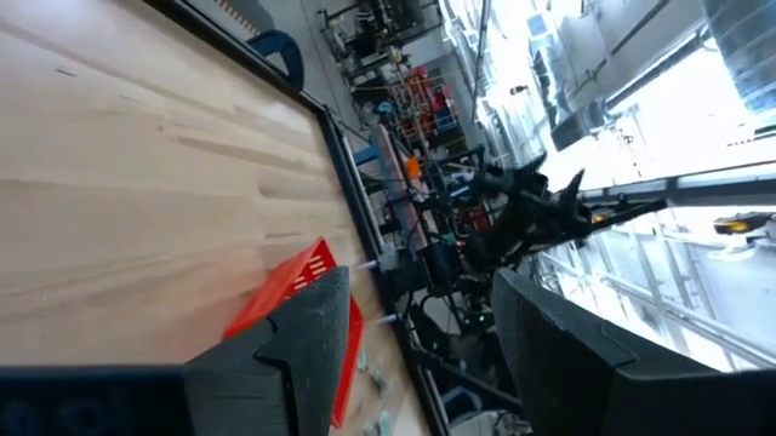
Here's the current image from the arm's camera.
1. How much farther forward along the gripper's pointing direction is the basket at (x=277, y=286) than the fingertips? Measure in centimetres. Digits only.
19
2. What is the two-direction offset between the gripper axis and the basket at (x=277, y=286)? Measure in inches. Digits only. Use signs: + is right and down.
(-4, 4)
